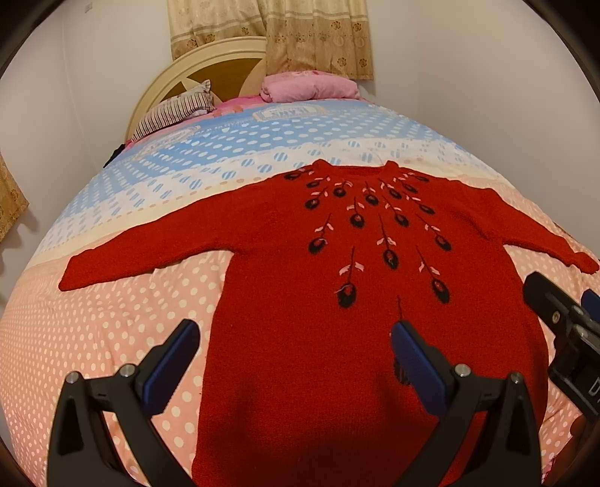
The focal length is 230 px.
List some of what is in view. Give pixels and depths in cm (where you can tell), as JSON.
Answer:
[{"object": "pink folded blanket", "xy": [307, 86], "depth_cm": 99.4}, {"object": "striped pillow", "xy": [172, 112], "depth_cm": 110.8}, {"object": "polka-dot cover", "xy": [97, 329]}, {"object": "headboard", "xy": [210, 56]}, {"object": "red knit sweater", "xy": [322, 284], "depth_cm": 22.2}]

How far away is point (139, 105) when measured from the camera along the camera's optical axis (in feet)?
3.856

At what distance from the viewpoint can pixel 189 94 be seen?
113.7cm

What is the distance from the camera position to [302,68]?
121.2 cm

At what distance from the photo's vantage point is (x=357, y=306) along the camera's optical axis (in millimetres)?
200

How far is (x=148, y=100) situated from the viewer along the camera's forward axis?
3.864ft

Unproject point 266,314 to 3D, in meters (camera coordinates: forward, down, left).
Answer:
(0.204, 0.053, 0.024)

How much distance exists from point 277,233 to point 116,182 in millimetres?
692

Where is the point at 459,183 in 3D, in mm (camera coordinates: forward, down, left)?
(339, -139, -319)

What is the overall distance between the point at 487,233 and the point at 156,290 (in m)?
0.446

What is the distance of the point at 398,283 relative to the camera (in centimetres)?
21.2

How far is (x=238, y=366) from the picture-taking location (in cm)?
17.0

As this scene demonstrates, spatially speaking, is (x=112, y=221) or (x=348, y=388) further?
(x=112, y=221)

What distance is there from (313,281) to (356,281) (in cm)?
4.2

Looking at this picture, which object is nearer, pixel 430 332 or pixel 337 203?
pixel 430 332

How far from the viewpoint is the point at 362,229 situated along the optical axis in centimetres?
27.7

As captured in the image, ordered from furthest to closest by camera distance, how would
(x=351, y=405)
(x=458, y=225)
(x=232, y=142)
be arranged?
(x=232, y=142)
(x=458, y=225)
(x=351, y=405)

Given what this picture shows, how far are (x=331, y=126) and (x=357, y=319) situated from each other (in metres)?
0.639
